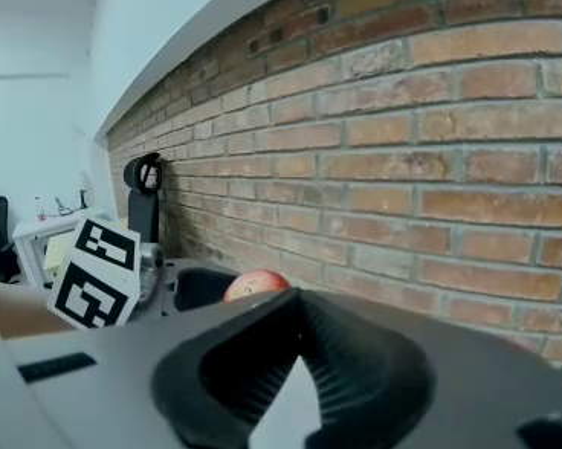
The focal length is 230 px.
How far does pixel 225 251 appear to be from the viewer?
2.435 ft

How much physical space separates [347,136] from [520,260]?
0.332m

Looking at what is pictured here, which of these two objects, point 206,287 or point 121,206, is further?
point 121,206

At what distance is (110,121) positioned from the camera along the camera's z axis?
1234 mm

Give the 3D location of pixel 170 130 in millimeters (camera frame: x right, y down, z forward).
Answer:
(-440, -347, 820)

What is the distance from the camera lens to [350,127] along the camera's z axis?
13.74 inches

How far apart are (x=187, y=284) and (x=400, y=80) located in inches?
15.69

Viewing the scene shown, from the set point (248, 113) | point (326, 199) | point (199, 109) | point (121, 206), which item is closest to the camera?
point (326, 199)

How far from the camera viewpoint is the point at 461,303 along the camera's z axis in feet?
1.000

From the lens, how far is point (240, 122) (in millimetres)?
532

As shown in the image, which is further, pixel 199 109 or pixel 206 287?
pixel 199 109

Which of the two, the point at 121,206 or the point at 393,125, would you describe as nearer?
the point at 393,125

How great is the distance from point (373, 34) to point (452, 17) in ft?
0.410

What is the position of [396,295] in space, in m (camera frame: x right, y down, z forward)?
(0.201, 0.134, 0.384)

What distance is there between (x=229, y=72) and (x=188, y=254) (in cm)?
72.9

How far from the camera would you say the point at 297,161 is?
448 mm

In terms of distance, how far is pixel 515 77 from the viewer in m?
0.163

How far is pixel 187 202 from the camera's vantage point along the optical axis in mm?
850

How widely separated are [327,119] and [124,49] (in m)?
0.919

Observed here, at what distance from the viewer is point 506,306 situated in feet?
0.838

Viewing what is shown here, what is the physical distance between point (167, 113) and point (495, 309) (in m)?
1.109

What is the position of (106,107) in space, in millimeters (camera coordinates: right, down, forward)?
(-1023, -609, 1071)

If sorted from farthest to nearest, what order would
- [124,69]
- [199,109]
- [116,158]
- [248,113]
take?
[116,158] > [124,69] > [199,109] > [248,113]
